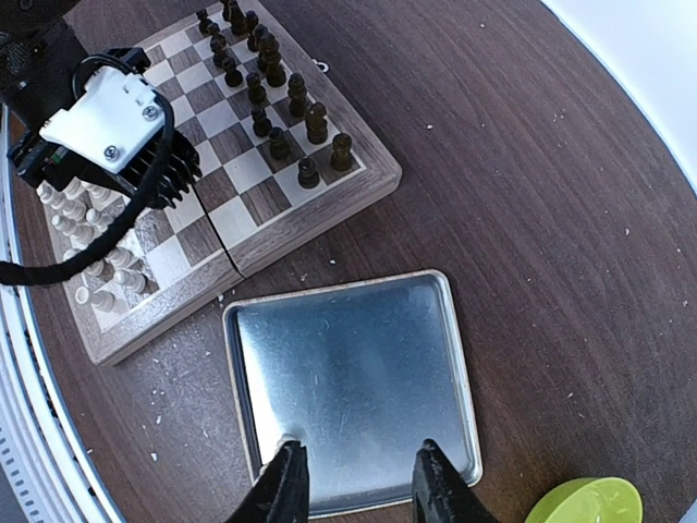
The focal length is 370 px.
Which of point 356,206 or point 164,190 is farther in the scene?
point 356,206

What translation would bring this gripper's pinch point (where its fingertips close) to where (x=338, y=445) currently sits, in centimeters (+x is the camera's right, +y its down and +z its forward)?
(-1.3, 8.2, 15.6)

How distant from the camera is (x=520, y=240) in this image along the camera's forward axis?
29.2 cm

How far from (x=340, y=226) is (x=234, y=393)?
151 mm

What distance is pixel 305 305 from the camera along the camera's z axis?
27.1cm

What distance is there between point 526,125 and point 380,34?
7.04 inches

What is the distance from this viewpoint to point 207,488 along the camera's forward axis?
234 millimetres

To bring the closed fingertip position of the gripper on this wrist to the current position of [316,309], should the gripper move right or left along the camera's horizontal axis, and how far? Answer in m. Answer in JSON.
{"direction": "left", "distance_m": 0.029}

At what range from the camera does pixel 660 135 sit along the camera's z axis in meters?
0.349

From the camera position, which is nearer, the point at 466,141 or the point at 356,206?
the point at 356,206

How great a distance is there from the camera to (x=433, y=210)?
29.5cm

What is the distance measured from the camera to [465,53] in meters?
0.341

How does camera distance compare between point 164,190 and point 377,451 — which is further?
point 377,451

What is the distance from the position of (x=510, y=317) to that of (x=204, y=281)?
0.771ft

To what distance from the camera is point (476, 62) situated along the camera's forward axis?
1.112 ft

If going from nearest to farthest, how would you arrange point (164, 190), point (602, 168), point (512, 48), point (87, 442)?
point (164, 190) < point (87, 442) < point (602, 168) < point (512, 48)

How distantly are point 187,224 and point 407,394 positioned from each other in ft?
0.678

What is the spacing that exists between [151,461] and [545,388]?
0.325 meters

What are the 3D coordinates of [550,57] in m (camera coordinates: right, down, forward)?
(0.233, -0.239, 0.351)

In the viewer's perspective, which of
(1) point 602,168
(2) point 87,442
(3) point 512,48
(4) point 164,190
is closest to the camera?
(4) point 164,190

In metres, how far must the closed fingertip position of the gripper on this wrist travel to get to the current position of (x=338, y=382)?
0.171

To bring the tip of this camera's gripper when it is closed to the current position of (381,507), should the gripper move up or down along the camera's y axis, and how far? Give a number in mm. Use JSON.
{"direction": "down", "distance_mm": 130}

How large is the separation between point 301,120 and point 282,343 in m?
0.175

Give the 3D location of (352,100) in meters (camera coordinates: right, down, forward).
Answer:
(-0.001, -0.145, 0.318)

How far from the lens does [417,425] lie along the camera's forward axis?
253 millimetres

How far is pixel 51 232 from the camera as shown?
9.96 inches

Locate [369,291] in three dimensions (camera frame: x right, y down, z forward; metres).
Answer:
(0.012, 0.024, 0.275)
